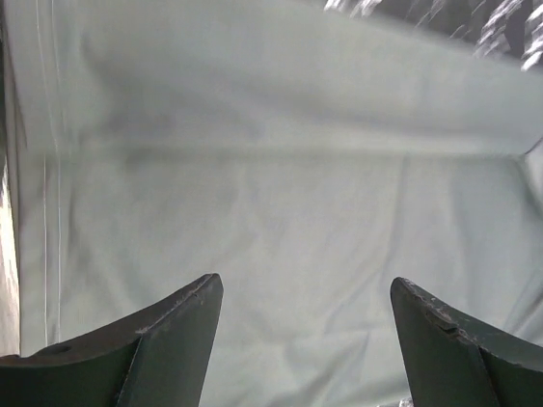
TCP lateral offset to the grey cloth seen at (312,156) (centimeters; count right as positive) = 0.2
end effector to the grey cloth seen at (312,156) axial (centimeters) = 13.9
